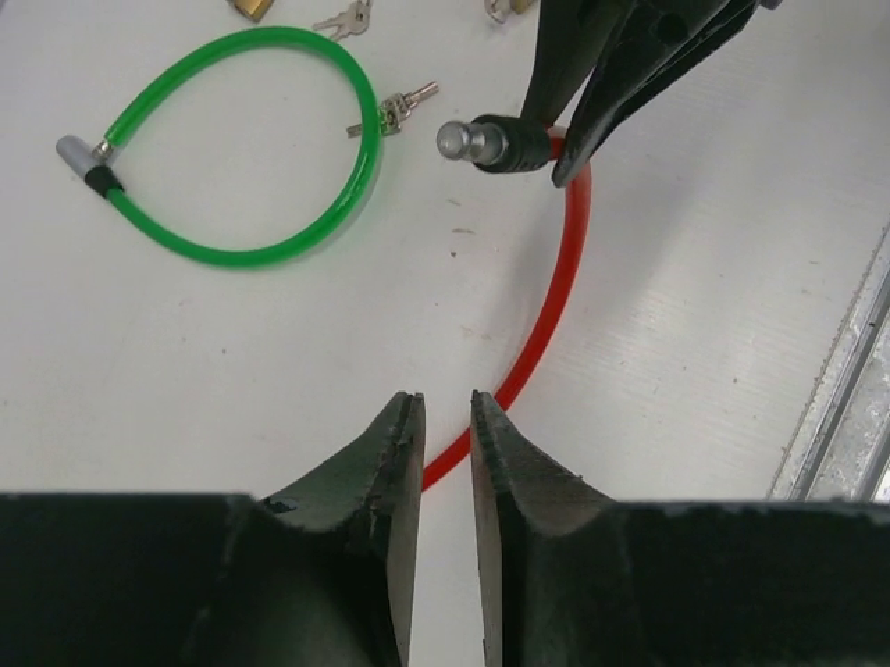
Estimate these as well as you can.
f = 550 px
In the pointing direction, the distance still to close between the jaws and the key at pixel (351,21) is 351 mm.
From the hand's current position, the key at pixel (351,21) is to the left.
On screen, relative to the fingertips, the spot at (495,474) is lower.
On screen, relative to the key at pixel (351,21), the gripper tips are lower.
